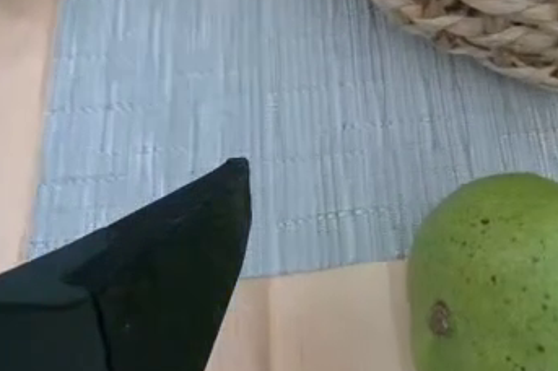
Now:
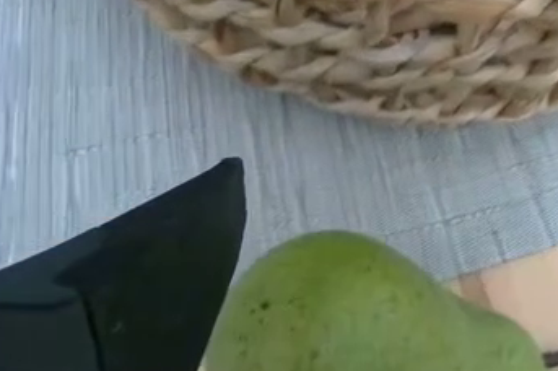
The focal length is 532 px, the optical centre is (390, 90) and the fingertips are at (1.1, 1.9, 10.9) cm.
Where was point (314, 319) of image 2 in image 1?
[532, 234]
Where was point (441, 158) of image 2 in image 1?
out of view
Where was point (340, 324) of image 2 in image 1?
[555, 241]
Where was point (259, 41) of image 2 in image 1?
[458, 9]
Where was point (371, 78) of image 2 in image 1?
[555, 48]
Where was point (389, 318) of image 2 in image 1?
out of view
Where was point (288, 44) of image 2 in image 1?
[490, 13]
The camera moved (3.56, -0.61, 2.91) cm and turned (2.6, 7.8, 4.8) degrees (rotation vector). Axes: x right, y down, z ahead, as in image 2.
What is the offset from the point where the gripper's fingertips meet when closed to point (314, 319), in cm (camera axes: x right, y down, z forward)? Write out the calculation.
In image 1: (532, 234)
Lens distortion: small
Corrected for the turn = (532, 234) rotated by (-2.6, -7.8, -4.8) degrees = (470, 247)
Shift in x = 470 - 314 = 156 px
Pixels from centre = 470 - 390 = 80 px
Depth = (focal length × move right - pixels from centre × move ahead) / shift = (532 × 3.56 - 80 × 2.91) / 156 = (1893.92 - 232.8) / 156 = 1661.12 / 156 = 10.6 cm
Right of the camera = (x - centre x) × depth / focal length = (314 - 390) × 10.6 / 532 = -1.5 cm
Down from the camera = (y - centre y) × depth / focal length = (319 - 90) × 10.6 / 532 = 4.6 cm
Offset = (right, down, depth) - fingertips = (-1.5, 4.6, 10.6) - (1.1, 1.9, 10.9) = (-2.6, 2.7, -0.3) cm
Between the fingers? no
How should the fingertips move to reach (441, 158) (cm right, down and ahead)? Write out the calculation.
In image 1: out of view, so can't triangulate
Estimated depth ≈ 20.1 cm
Right of the camera = (x - centre x) × depth / focal length = (441 - 390) × 20.1 / 532 = 1.9 cm
Down from the camera = (y - centre y) × depth / focal length = (158 - 90) × 20.1 / 532 = 2.6 cm
Offset = (right, down, depth) - fingertips = (1.9, 2.6, 20.1) - (1.1, 1.9, 10.9) = (0.8, 0.7, 9.2) cm
Between the fingers? no
